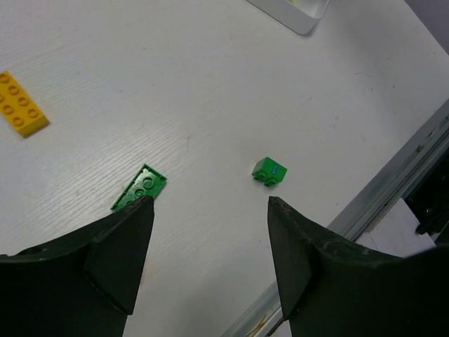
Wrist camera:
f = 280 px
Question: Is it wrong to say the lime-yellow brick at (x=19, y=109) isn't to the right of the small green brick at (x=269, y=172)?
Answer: no

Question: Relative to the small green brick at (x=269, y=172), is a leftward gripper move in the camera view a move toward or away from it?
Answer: away from

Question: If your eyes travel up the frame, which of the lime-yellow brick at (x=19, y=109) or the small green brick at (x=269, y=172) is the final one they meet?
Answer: the lime-yellow brick

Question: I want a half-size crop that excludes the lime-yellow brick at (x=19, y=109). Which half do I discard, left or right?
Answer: left

